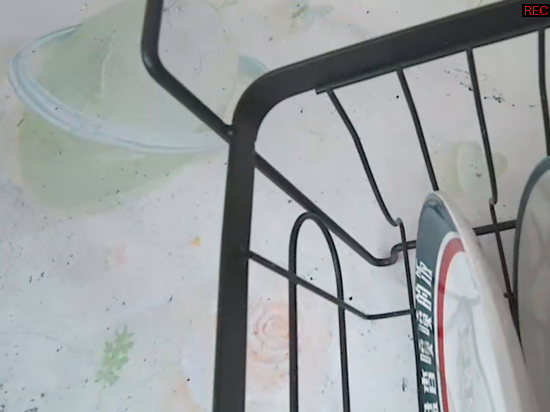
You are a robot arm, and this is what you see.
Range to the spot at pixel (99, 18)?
Looking through the camera, the spot at pixel (99, 18) is about 52.2 centimetres away.

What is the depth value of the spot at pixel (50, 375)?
The distance from the camera to the spot at pixel (50, 375) comes out to 39.6 centimetres.

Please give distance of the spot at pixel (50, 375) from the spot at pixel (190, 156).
Measured in 3D, the distance from the spot at pixel (50, 375) to the spot at pixel (190, 156) is 16.1 centimetres.

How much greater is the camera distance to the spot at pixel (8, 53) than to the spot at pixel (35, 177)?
Subtracting the depth of the spot at pixel (35, 177) from that of the spot at pixel (8, 53) gives 7.9 centimetres.

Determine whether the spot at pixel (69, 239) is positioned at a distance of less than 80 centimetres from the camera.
yes

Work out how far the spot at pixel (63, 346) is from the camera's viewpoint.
Seen from the camera, the spot at pixel (63, 346) lies at a depth of 40.2 centimetres.

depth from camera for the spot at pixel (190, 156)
The image puts the spot at pixel (190, 156) at a depth of 41.5 centimetres.

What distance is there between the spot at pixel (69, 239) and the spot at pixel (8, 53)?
Measured point to point, the spot at pixel (69, 239) and the spot at pixel (8, 53) are 21.2 centimetres apart.

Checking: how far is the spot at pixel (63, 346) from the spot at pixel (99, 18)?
The 3D distance between the spot at pixel (63, 346) and the spot at pixel (99, 18) comes to 27.2 centimetres.

